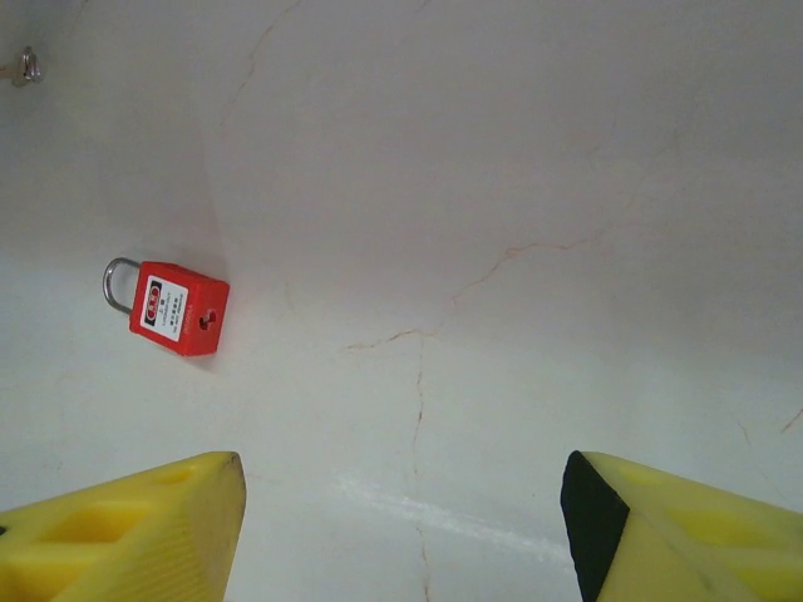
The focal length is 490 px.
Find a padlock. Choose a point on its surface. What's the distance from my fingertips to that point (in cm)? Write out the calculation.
Where the fingertips would meet: pixel (406, 477), depth ≈ 9.4 cm
Padlock: pixel (177, 310), depth ≈ 24.1 cm
Forward = object depth - fingertip depth = 24.1 - 9.4 = 14.7 cm
Right of the fingertips ≈ -11.0 cm
Down from the fingertips ≈ -2.9 cm
Straight-line distance = √(forward² + right² + down²) = √(14.7² + (-11.0)² + (-2.9)²) = 18.6 cm
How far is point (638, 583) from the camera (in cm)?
6.7
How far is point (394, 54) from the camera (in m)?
0.211
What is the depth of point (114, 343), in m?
0.294
